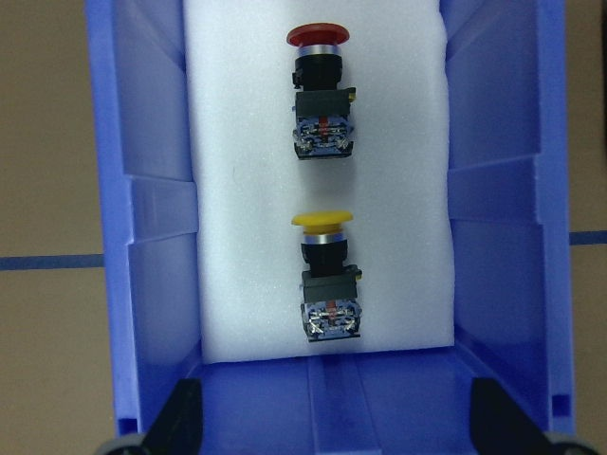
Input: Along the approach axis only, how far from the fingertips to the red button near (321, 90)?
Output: ~12cm
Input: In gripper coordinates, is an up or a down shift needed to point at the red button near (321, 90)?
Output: up
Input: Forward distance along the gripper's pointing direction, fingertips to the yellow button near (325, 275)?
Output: ~11cm
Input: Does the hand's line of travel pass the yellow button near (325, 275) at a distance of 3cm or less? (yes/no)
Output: yes
